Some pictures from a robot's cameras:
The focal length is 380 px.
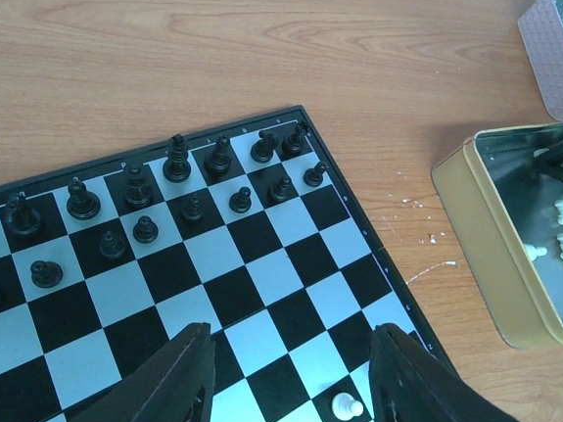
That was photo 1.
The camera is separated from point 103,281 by 9.2 inches.
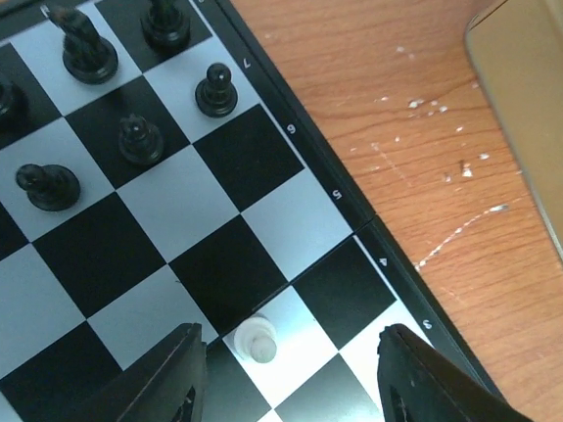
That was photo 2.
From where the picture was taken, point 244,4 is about 6.7 inches away.
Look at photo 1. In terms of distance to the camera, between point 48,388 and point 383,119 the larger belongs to point 383,119.
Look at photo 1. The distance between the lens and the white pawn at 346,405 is 9.5 inches.
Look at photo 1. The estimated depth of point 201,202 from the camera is 10.6 inches.
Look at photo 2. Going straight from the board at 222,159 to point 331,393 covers 3.8 inches.
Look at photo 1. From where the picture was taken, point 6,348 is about 8.2 inches away.
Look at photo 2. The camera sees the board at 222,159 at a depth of 5.7 inches.
